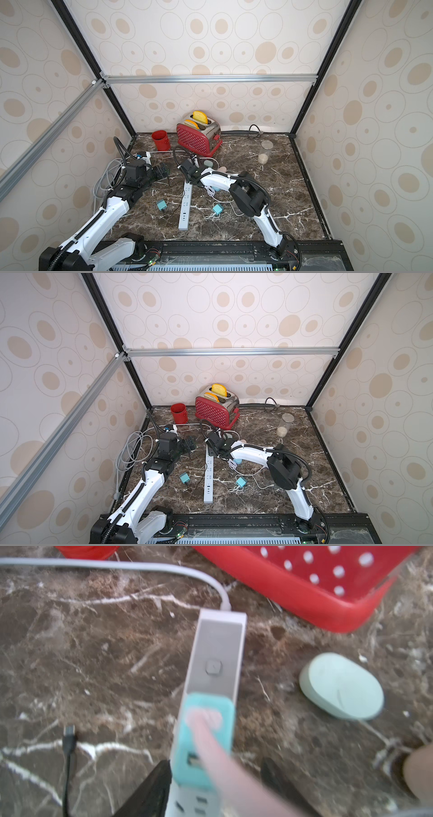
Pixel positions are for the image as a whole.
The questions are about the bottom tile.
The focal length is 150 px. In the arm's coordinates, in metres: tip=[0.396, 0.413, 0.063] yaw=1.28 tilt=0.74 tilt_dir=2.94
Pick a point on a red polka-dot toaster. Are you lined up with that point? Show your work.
Red polka-dot toaster: pixel (316, 588)
Where the gripper would land if lowered vertically: (221, 754)
Offset right in the picture: about 0.084 m
Offset up in the picture: about 0.128 m
Picture right, in the arm's axes = (cos(yaw), sin(yaw)) = (cos(1.28), sin(1.28)) = (0.287, 0.958)
Picture up, in the arm's axes = (-sin(yaw), cos(yaw)) = (-0.958, 0.287)
Move = offset right * picture right + offset up * picture up = 0.084 * (0.287, 0.958) + 0.128 * (-0.958, 0.287) = (-0.099, 0.117) m
New position = tip + move = (0.396, 0.413) + (-0.099, 0.117) = (0.297, 0.530) m
Distance to move = sqrt((-0.099)^2 + 0.117^2) = 0.153 m
Lined up (within 0.02 m)? 0.153 >= 0.02, so no
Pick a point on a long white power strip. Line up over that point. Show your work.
Long white power strip: pixel (218, 644)
Where the gripper would land if lowered vertically: (221, 754)
Offset right in the picture: about -0.001 m
Offset up in the picture: about 0.086 m
Picture right, in the arm's axes = (cos(yaw), sin(yaw)) = (cos(1.28), sin(1.28)) = (0.287, 0.958)
Picture up, in the arm's axes = (-sin(yaw), cos(yaw)) = (-0.958, 0.287)
Move = offset right * picture right + offset up * picture up = -0.001 * (0.287, 0.958) + 0.086 * (-0.958, 0.287) = (-0.083, 0.024) m
New position = tip + move = (0.396, 0.413) + (-0.083, 0.024) = (0.313, 0.437) m
Distance to move = sqrt((-0.083)^2 + 0.024^2) = 0.086 m
Lined up before moving (within 0.02 m)? 0.086 >= 0.02, so no
